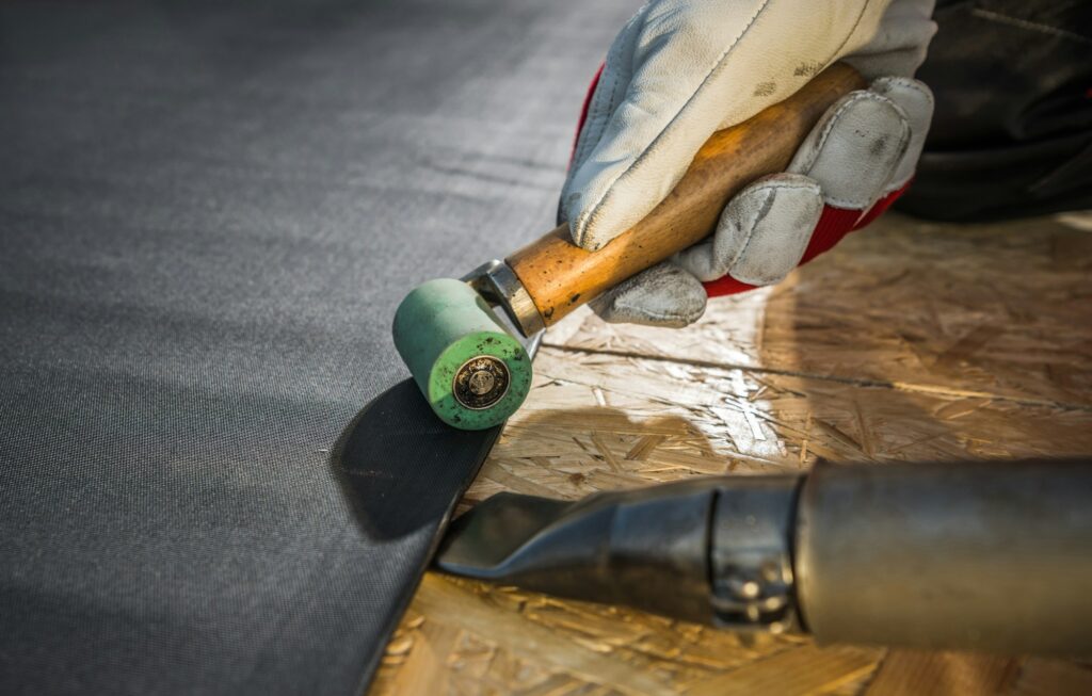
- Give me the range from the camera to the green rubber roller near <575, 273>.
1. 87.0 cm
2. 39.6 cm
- 2. 39.6 cm
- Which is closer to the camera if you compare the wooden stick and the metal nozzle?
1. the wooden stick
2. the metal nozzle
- 2. the metal nozzle
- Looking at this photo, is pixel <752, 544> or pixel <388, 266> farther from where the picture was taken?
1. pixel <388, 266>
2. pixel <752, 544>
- 1. pixel <388, 266>
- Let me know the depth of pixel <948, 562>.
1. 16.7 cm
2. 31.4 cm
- 2. 31.4 cm
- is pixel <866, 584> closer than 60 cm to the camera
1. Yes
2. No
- 1. Yes
